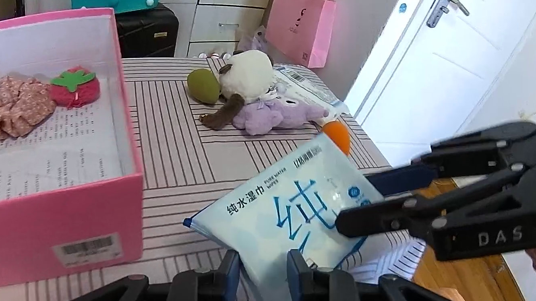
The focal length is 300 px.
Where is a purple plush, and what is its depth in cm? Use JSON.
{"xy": [258, 117], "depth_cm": 36.3}
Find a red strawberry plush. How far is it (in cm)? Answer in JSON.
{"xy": [74, 88], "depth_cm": 29.3}
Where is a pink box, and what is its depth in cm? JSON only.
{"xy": [30, 46], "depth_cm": 26.5}
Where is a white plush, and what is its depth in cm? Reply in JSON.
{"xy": [249, 77], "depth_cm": 37.7}
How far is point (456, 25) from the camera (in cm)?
81.5
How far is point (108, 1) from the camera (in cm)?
72.6
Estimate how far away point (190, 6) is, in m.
1.064
